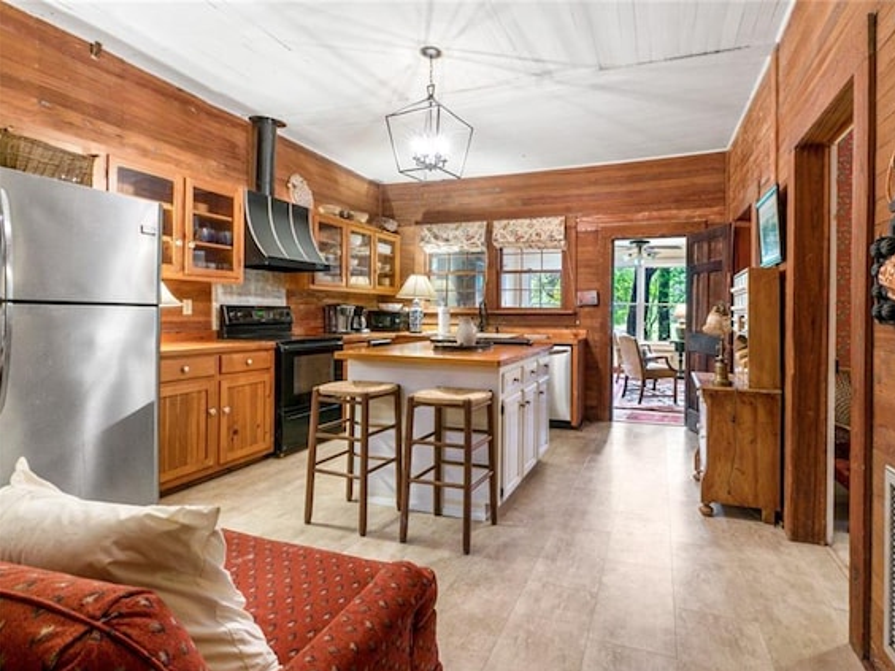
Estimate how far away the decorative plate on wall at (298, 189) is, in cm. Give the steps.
Edge pixels: (297, 173), (306, 207)
Real size ≈ 35.0 cm
Apparent size = √((306 - 297)² + (207 - 173)²) = 35 px
Focal length ≈ 470 px
Depth = focal length · real size / apparent size = 470 · 35.0 / 35 = 470.0 cm
